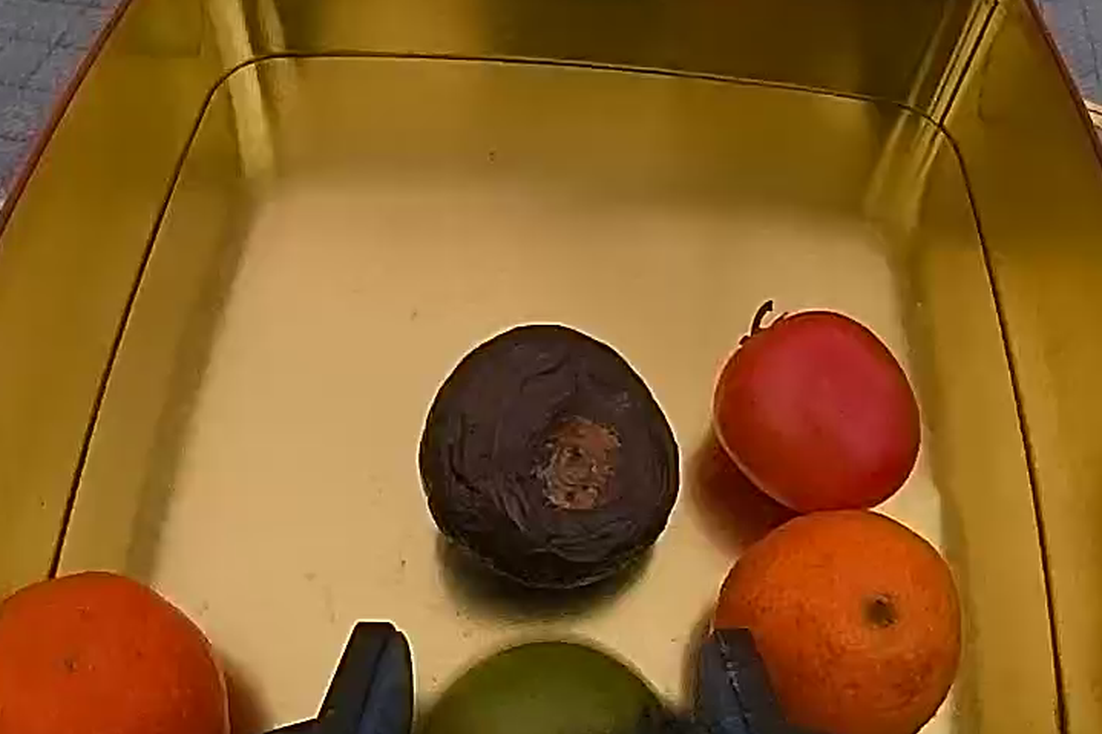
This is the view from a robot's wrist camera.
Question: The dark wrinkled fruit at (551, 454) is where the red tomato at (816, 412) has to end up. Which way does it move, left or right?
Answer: Left.

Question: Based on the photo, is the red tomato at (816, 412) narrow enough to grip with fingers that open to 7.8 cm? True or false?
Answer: True.

